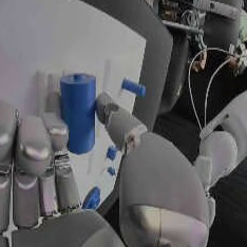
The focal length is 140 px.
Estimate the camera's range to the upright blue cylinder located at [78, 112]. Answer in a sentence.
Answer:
The distance between the lens and the upright blue cylinder located at [78, 112] is 0.133 m.
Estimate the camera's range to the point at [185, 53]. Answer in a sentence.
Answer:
The distance between the lens and the point at [185, 53] is 1.315 m.
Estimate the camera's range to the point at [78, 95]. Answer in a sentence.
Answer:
The distance between the lens and the point at [78, 95] is 0.126 m.
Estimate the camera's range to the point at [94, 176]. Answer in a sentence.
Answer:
The distance between the lens and the point at [94, 176] is 0.287 m.
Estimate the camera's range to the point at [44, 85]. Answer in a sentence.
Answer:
The distance between the lens and the point at [44, 85] is 0.121 m.
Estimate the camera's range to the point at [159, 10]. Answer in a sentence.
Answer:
The distance between the lens and the point at [159, 10] is 1.200 m.
